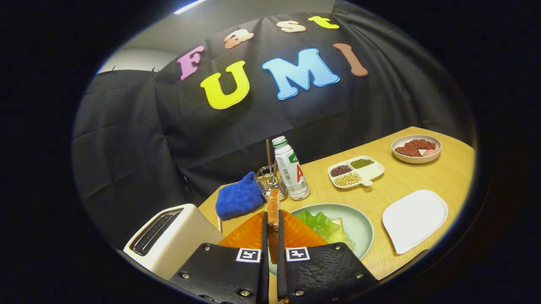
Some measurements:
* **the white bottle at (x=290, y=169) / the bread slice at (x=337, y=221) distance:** 19 centimetres
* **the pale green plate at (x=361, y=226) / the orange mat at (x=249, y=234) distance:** 20 centimetres
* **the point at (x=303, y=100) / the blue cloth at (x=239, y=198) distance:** 58 centimetres
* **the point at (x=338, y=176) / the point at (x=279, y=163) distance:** 19 centimetres
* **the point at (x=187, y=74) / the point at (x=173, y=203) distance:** 104 centimetres
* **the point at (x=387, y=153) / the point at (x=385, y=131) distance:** 33 centimetres
